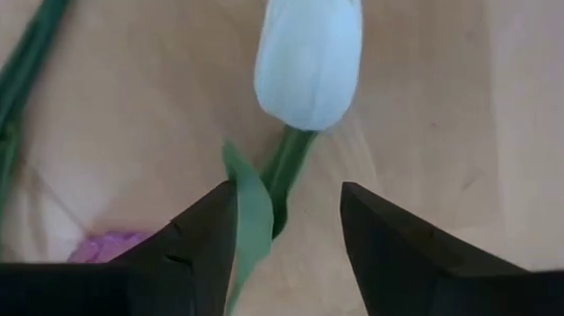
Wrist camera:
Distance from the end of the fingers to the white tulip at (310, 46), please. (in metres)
Close to 0.049 metres.
